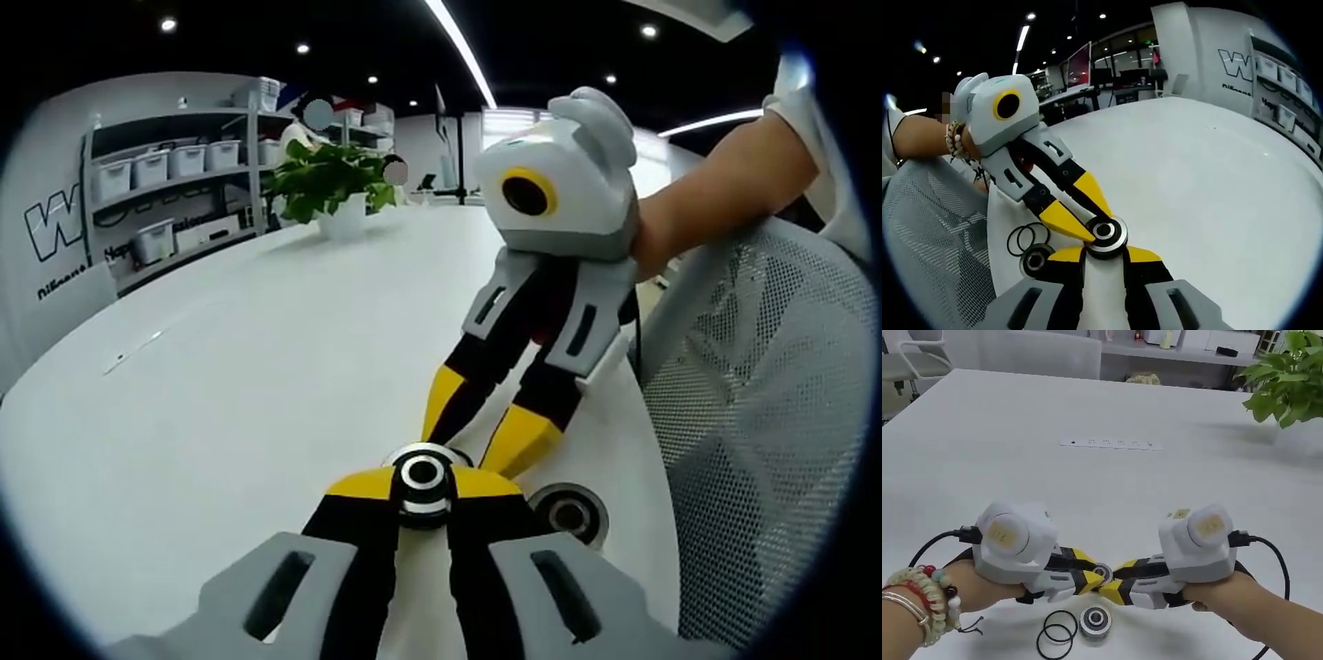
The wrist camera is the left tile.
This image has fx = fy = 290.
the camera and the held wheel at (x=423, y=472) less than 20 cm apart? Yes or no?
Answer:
yes
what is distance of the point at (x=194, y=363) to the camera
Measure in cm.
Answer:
The point at (x=194, y=363) sits about 22.8 cm away.
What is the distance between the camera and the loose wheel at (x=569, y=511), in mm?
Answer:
Roughly 101 mm.
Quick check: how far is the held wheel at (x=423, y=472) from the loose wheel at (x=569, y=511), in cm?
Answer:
7.0 cm
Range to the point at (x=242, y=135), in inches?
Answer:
Somewhere near 67.9 in.
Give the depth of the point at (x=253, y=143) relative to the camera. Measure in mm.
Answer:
Maybe 1598 mm.
